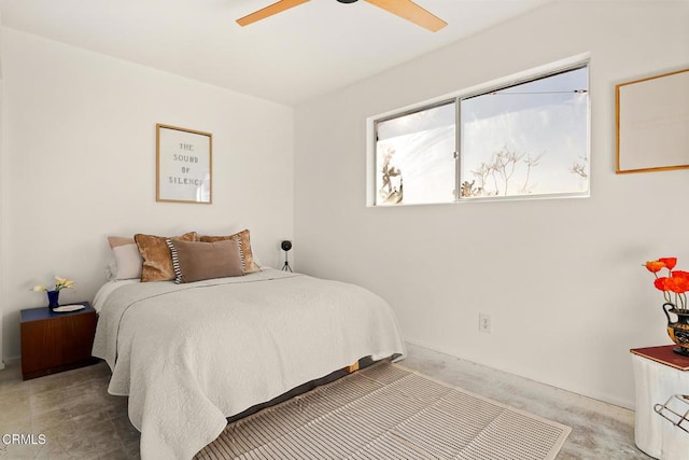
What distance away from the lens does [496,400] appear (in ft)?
7.00

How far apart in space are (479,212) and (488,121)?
0.71m

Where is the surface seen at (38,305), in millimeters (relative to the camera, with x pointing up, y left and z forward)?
(-583, 2371, 2789)

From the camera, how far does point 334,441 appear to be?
1723 mm

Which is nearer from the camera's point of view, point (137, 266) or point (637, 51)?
point (637, 51)

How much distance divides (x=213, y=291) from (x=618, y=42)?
282 centimetres

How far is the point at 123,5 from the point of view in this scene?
7.70ft

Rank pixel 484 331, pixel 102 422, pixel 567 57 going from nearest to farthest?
pixel 102 422 < pixel 567 57 < pixel 484 331

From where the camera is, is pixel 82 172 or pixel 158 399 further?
pixel 82 172

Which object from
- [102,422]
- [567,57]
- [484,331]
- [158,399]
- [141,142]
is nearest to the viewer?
[158,399]

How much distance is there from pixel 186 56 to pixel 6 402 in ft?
8.97

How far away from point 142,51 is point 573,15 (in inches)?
125

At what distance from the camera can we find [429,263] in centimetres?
302

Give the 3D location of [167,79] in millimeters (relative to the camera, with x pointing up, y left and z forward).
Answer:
(1429, 1679, 3416)

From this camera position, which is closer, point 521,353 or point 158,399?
point 158,399

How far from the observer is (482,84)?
268cm

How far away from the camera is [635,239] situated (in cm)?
199

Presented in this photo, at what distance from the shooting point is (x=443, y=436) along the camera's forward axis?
1747 millimetres

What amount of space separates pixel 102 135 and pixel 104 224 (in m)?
0.76

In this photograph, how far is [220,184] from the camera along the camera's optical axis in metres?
3.80

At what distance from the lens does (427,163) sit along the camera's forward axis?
10.5 feet

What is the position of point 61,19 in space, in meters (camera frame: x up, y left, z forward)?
(1.47, 1.98, 2.53)

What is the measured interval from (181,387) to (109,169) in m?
2.38
